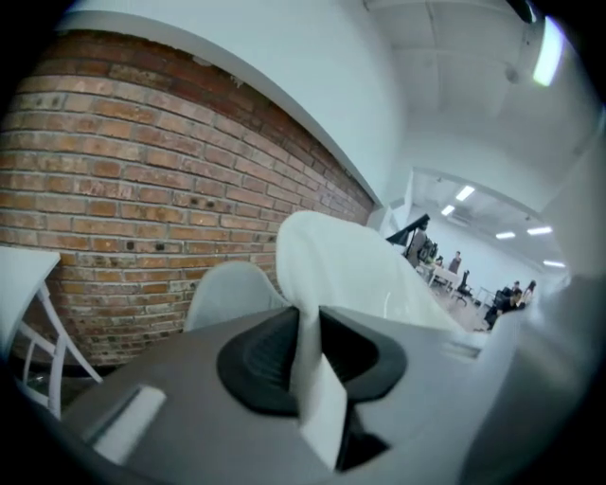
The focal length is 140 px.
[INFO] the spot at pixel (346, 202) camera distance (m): 1.2
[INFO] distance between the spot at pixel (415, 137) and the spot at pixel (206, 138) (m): 2.5
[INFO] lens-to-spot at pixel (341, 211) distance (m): 1.2
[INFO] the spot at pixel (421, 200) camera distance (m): 4.5
